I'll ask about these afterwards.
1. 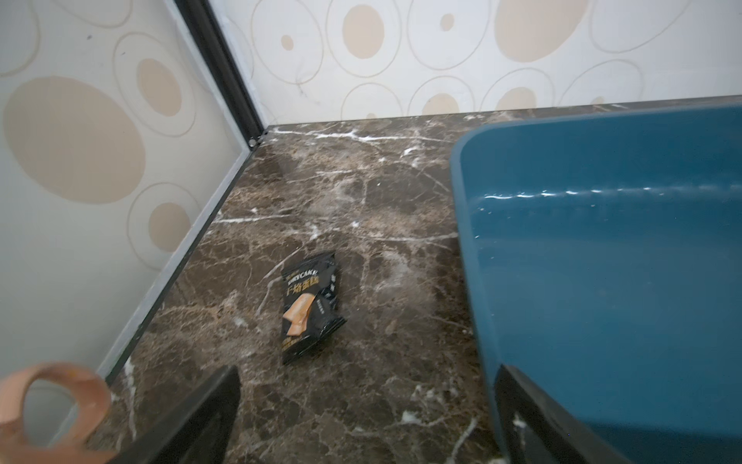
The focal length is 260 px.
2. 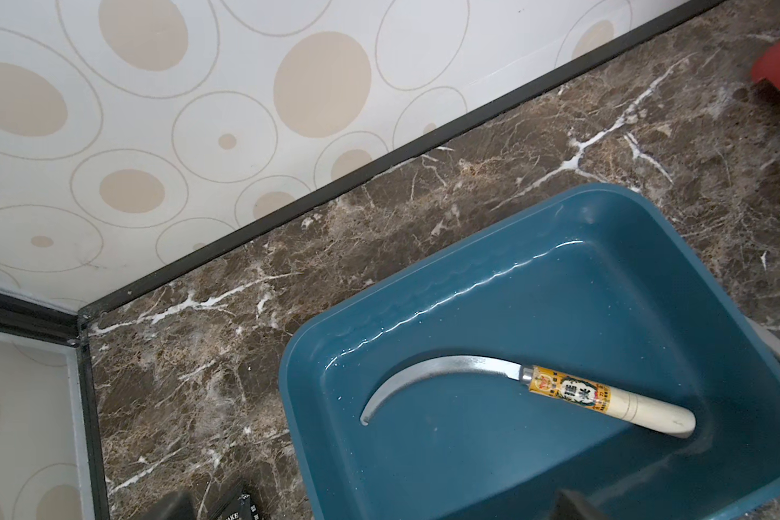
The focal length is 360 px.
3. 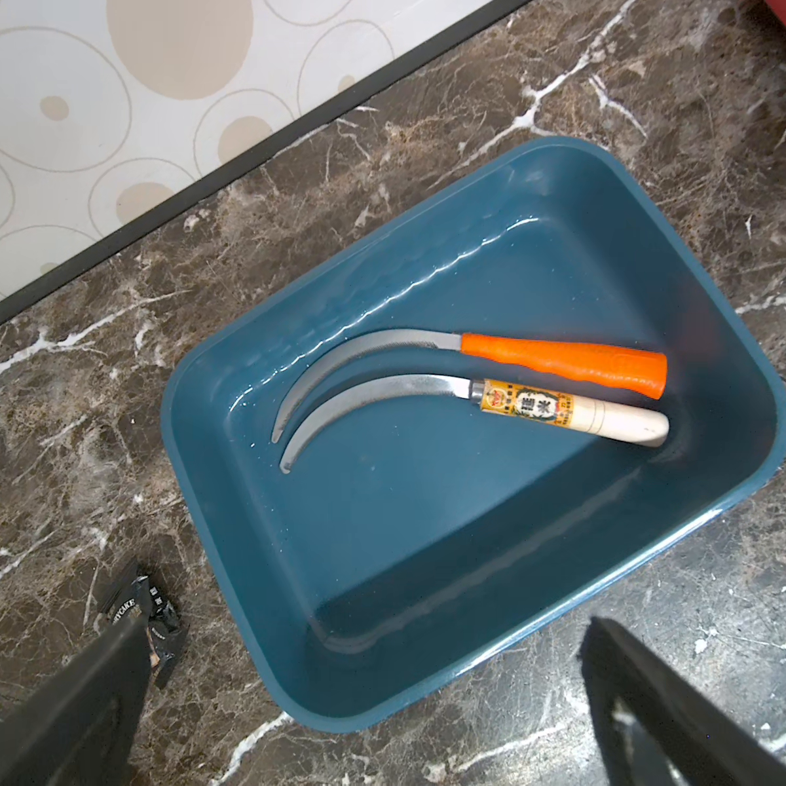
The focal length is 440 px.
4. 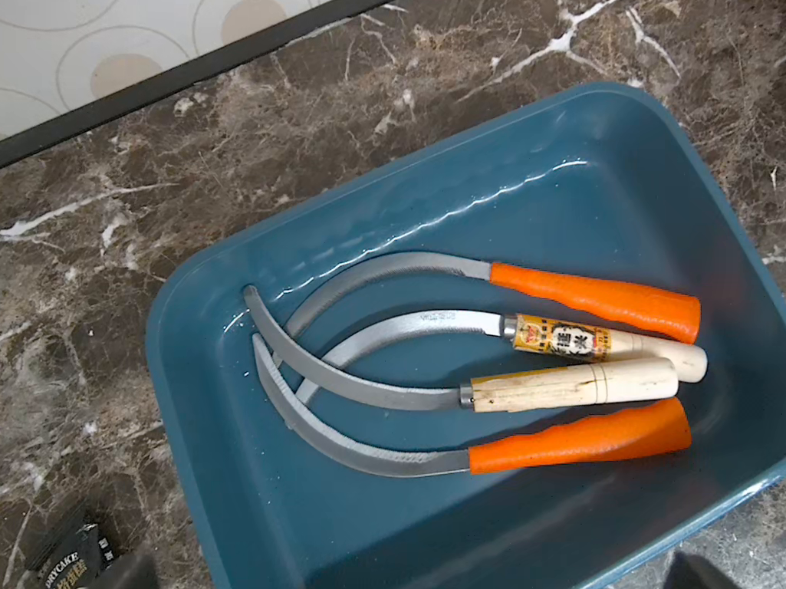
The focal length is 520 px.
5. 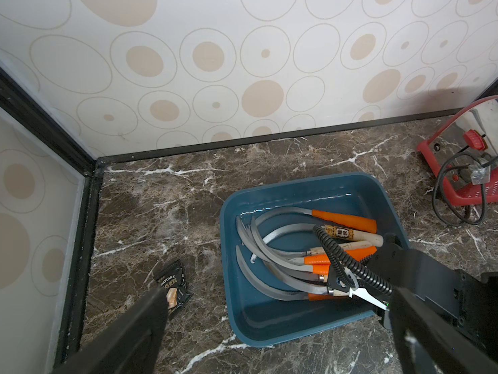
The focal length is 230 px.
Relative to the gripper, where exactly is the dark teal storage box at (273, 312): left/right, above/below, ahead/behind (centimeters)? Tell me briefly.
Travel 0.9 centimeters left, 31.3 centimeters down and 19.7 centimeters forward.
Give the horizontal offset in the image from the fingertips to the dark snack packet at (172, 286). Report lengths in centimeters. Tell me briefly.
Roughly 18.9 centimeters left.
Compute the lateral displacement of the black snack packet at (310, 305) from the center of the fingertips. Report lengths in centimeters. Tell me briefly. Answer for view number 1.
Roughly 4.3 centimeters left for the black snack packet at (310, 305).
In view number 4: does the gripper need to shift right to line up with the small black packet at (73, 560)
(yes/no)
no
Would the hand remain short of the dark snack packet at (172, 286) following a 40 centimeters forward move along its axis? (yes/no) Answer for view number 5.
no
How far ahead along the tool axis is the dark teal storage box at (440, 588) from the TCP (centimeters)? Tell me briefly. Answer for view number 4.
Close to 14.3 centimeters.
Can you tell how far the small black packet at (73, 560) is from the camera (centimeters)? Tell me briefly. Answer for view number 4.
Roughly 31.1 centimeters from the viewpoint.
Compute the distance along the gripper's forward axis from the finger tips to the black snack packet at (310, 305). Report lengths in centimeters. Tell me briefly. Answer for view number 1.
Around 8.8 centimeters to go.
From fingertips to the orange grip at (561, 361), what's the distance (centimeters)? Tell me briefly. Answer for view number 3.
27.9 centimeters from the fingertips.
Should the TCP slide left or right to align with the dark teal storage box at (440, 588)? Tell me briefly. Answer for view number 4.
From what I can see, right.
